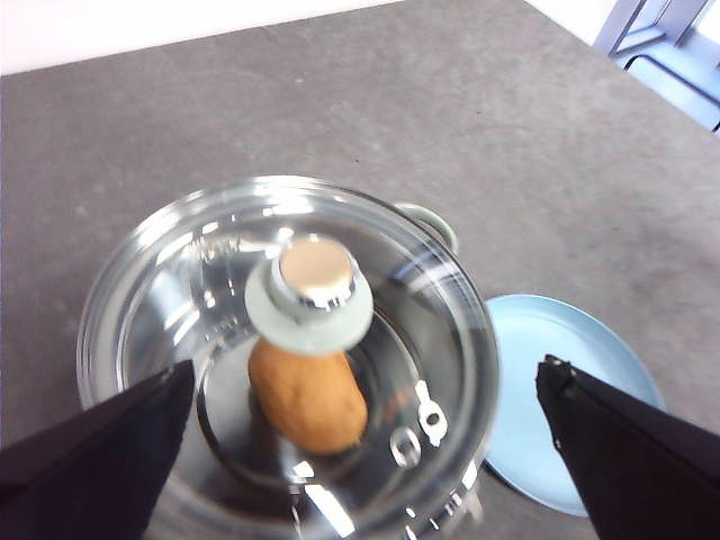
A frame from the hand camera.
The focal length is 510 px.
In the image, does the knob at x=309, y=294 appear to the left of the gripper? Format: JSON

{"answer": true}

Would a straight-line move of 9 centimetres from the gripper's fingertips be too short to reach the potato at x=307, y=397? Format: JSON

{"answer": true}

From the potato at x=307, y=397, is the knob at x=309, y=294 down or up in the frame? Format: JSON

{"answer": "up"}

